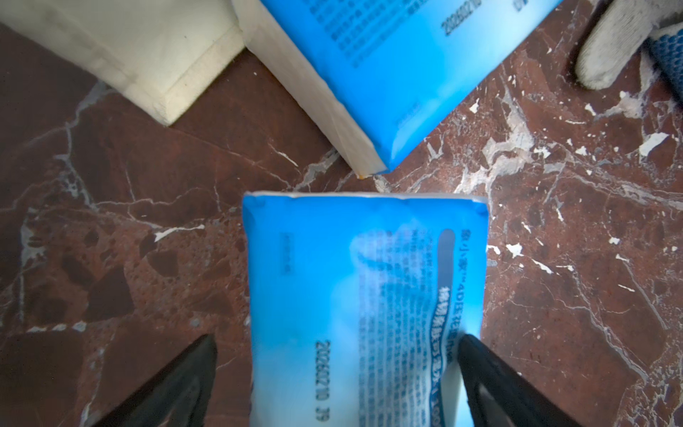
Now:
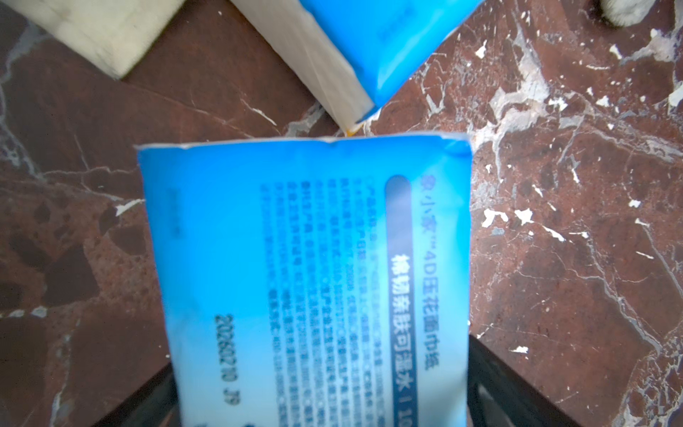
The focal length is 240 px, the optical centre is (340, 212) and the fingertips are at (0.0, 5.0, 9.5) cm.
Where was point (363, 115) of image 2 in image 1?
[376, 171]
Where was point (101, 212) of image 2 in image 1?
[142, 238]
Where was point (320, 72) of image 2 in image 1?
[342, 135]
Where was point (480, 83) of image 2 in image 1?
[473, 134]
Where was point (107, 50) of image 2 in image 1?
[162, 104]
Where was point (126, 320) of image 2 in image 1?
[155, 336]
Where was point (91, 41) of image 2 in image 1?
[150, 97]
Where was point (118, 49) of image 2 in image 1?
[170, 102]
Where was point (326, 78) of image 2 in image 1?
[347, 140]
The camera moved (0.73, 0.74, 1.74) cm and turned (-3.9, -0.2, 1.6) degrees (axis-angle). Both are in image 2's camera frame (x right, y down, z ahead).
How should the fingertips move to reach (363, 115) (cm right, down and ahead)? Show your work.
Same point in image 1: (376, 171)
Lens distortion: small
With the camera's turn undone = (376, 171) rotated by (3.9, 0.2, -1.6) degrees = (376, 153)
Disparity in y = 153 − 115 = 38 px
Pixels from centre = 153 − 212 = -59 px
Depth = (focal length × move down − pixels from centre × move ahead) ÷ disparity = (240 × 0.74 − (-59) × 1.74) ÷ 38 = (177.6 − (-102.66)) ÷ 38 = 280.26 ÷ 38 = 7.4 cm
Right of the camera ≈ 0.7 cm
Down from the camera ≈ -2.8 cm
Offset = (right, down, depth) − fingertips = (0.7, -2.8, 7.4) − (0.0, 5.0, 9.5) = (0.7, -7.8, -2.1) cm
If I closed now, would that point be between the fingertips? no
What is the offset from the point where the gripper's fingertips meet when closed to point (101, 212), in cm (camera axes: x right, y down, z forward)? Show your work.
Same point in image 1: (142, 238)
Lens distortion: small
With the camera's turn undone = (142, 238) rotated by (3.9, 0.2, -1.6) degrees = (145, 227)
Disparity in x = 145 − 101 = 44 px
Pixels from centre = 145 − 340 = -195 px
Depth = (focal length × move right − pixels from centre × move ahead) ÷ disparity = (240 × 0.73 − (-195) × 1.74) ÷ 44 = (175.2 − (-339.3)) ÷ 44 = 514.5 ÷ 44 = 11.7 cm
Right of the camera = (x − centre x) × depth ÷ focal length = (101 − 340) × 11.7 ÷ 240 = -11.7 cm
Down from the camera = (y − centre y) × depth ÷ focal length = (212 − 212) × 11.7 ÷ 240 = 0.0 cm
Offset = (right, down, depth) − fingertips = (-11.7, 0.0, 11.7) − (0.0, 5.0, 9.5) = (-11.7, -5.0, 2.2) cm
If I closed now, would that point be between the fingertips? no
